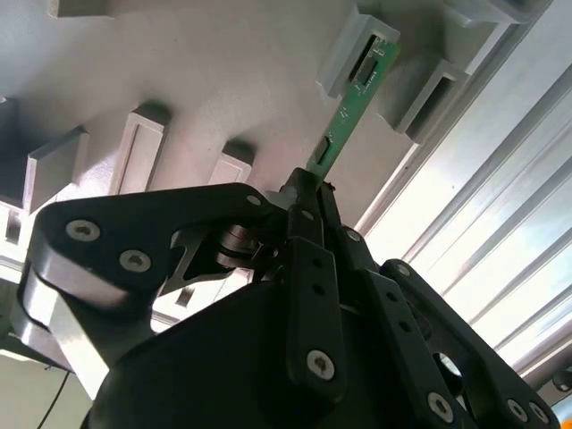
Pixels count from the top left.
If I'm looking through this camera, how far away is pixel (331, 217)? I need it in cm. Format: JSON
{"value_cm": 13.9}
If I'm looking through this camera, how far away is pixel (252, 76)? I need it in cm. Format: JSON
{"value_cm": 17.1}
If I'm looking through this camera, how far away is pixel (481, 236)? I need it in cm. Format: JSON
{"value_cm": 22.5}
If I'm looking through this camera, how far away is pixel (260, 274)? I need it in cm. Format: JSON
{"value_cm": 11.6}
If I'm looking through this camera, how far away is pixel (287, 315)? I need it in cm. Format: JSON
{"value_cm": 7.5}
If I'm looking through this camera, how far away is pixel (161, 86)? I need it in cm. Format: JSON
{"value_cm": 17.4}
